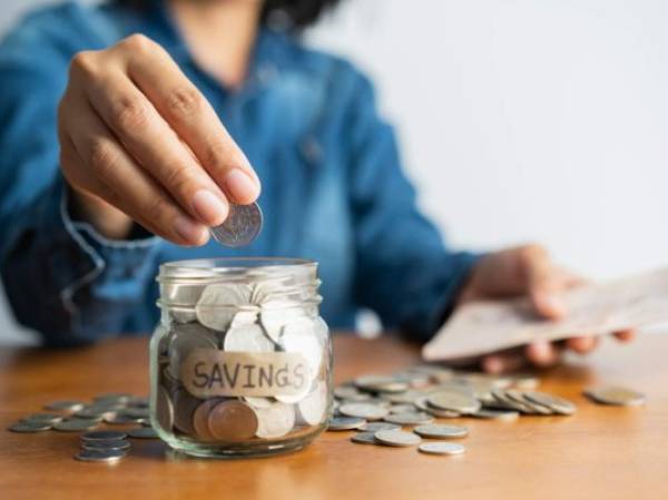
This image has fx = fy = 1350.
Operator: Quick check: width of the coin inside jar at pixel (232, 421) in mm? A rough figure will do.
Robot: 21 millimeters
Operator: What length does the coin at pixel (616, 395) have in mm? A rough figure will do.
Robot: 33 millimeters
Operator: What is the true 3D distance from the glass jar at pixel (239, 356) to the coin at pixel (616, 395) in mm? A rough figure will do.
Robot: 260 millimeters
